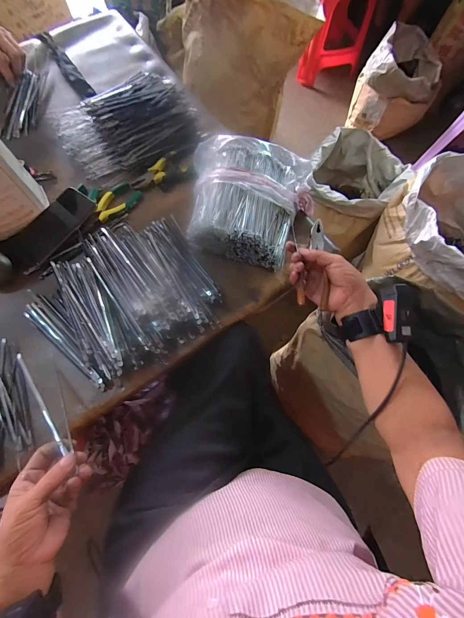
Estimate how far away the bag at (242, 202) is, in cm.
50.1
